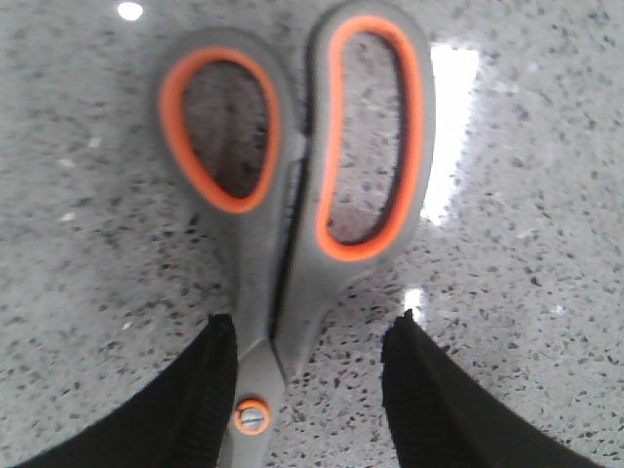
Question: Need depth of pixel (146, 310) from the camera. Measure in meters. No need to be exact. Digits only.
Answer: 0.15

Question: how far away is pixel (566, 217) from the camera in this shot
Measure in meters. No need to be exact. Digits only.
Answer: 0.14

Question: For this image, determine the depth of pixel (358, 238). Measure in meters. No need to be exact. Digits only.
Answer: 0.14

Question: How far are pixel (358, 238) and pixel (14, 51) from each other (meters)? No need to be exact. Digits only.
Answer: 0.11

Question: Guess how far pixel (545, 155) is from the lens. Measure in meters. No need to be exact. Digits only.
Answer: 0.14

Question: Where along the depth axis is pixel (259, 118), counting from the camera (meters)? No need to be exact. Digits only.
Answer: 0.14

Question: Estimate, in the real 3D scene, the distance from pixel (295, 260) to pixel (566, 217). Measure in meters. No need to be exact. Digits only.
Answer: 0.08

